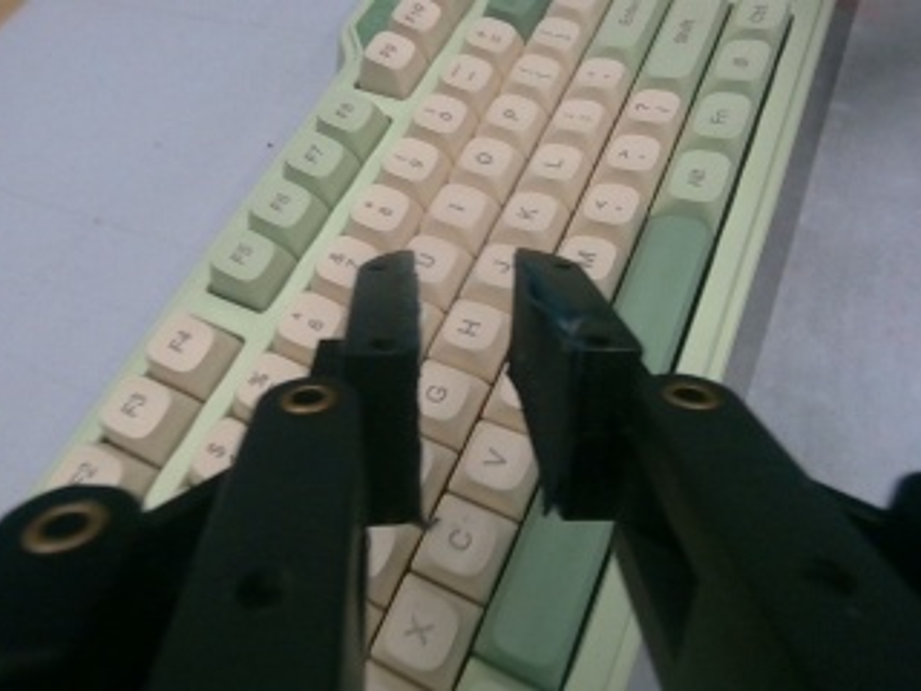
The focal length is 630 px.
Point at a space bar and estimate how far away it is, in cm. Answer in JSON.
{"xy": [545, 594], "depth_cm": 12.3}
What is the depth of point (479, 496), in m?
0.13
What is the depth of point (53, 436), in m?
0.20
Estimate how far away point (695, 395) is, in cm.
8.0
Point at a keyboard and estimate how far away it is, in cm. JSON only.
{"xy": [568, 128], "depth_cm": 17.9}
